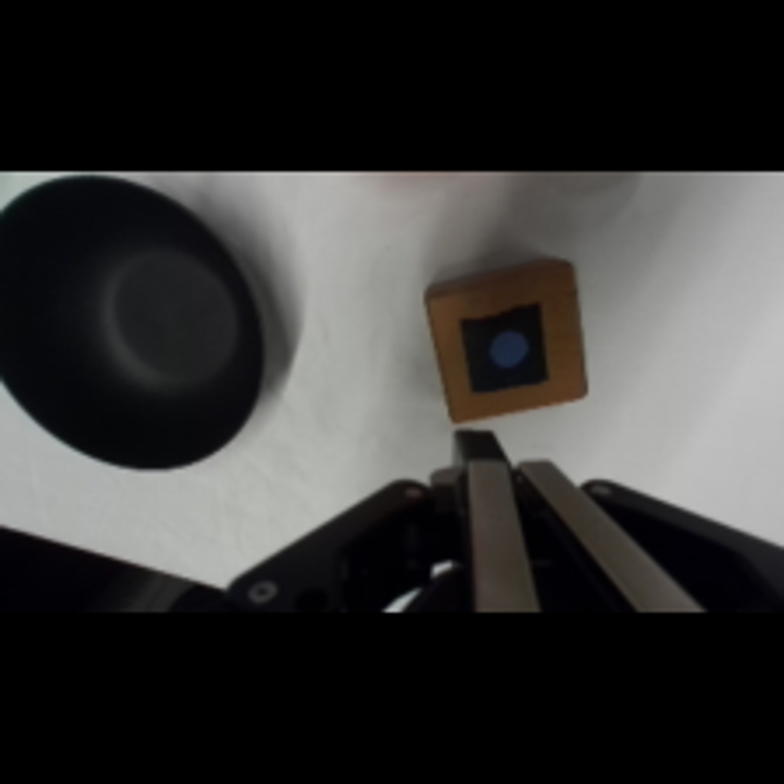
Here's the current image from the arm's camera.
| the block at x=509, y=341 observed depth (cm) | 24.3 |
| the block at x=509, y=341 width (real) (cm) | 8.0 |
